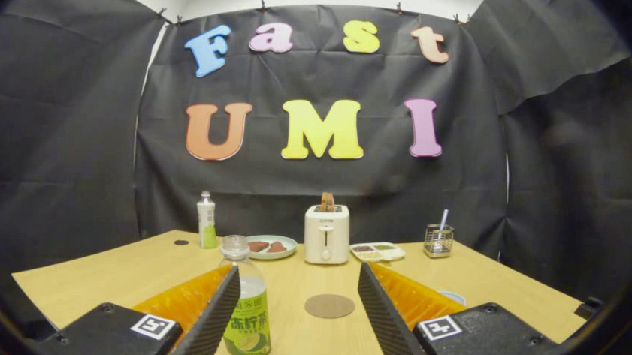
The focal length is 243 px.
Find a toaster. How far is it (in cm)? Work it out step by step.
Position in the image: (327, 234)
Edges: (304, 234), (349, 234)
Apparent span = 349 - 304 = 45 px
Actual span: about 11.9 cm
Distance from the camera = focal length * actual span / apparent span = 243 * 11.9 / 45 = 64.3 cm
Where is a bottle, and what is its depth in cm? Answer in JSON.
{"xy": [246, 306], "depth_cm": 19.5}
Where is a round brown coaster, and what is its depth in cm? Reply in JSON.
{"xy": [330, 306], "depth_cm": 36.8}
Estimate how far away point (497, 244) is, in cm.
82.0
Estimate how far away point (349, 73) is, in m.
0.987
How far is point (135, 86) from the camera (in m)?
0.887
